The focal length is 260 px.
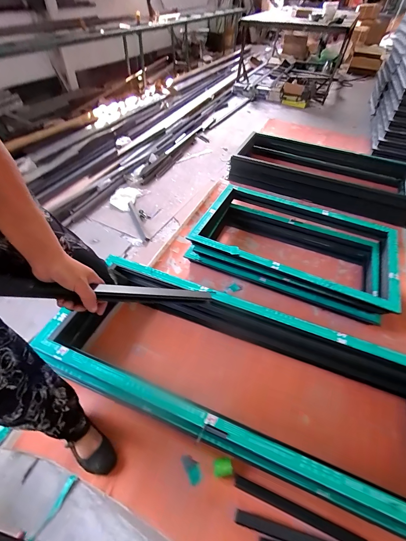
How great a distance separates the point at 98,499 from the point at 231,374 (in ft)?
1.901

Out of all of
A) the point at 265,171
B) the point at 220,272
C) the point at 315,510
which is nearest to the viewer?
the point at 315,510

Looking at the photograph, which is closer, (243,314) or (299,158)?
(243,314)

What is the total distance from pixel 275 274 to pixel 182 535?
3.100 feet

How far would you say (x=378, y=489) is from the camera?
2.300 feet

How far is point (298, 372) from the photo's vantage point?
1058 mm

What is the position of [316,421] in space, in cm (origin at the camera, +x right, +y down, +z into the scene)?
(41.4, 54.4, 95.8)

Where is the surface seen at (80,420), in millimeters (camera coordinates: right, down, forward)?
(-397, 484, 871)

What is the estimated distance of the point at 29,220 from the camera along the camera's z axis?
40.1cm

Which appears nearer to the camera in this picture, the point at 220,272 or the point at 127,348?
the point at 127,348

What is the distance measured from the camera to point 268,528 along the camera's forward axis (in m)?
0.778

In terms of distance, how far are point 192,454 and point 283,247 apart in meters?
1.110

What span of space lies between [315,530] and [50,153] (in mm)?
2901

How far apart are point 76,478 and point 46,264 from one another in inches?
32.07

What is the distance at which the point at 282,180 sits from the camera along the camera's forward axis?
1824 mm

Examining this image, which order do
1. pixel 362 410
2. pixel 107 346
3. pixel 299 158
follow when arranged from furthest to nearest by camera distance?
pixel 299 158
pixel 107 346
pixel 362 410

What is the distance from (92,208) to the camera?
1.834 m

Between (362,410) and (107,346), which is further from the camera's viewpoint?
(107,346)

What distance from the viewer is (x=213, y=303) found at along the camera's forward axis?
1083 millimetres

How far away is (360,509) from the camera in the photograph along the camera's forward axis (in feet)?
2.290

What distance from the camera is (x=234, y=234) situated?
1574mm

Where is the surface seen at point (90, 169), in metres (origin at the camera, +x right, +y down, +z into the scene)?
(-0.923, -0.836, 2.110)

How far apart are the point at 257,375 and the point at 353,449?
382 millimetres
